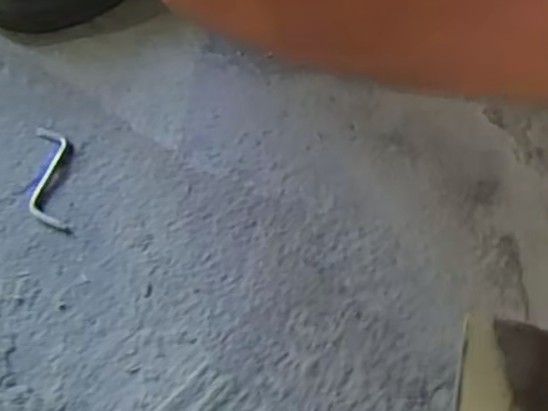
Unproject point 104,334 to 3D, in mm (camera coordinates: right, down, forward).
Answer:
(-92, 70, 424)

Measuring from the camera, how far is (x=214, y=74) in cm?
53.1

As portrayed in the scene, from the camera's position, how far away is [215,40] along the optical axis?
544mm

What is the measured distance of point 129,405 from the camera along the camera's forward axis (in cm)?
40.3

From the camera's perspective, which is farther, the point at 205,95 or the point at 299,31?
the point at 205,95

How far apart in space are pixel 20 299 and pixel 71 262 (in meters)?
0.034

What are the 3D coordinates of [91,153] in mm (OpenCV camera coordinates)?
(-117, -34, 493)

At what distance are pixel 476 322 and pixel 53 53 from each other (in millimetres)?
339

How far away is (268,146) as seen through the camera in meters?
0.498

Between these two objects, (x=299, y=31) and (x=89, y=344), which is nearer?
(x=299, y=31)

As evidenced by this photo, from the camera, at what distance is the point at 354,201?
474 mm

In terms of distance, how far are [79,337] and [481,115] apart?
29.1 centimetres

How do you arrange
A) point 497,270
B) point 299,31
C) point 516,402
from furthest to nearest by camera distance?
1. point 497,270
2. point 516,402
3. point 299,31

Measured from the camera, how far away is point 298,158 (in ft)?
1.611

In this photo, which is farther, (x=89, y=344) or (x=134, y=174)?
(x=134, y=174)

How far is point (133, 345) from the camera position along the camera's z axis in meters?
0.420

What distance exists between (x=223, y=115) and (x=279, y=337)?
6.44 inches

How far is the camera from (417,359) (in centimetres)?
42.2

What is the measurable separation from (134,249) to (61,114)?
0.119 meters

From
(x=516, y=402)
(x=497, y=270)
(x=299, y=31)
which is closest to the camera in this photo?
(x=299, y=31)

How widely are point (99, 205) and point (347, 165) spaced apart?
0.157 metres

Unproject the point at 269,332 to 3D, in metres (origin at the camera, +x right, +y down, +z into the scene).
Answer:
(-0.002, 0.070, 0.427)

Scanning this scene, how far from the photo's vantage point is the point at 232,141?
1.643 ft
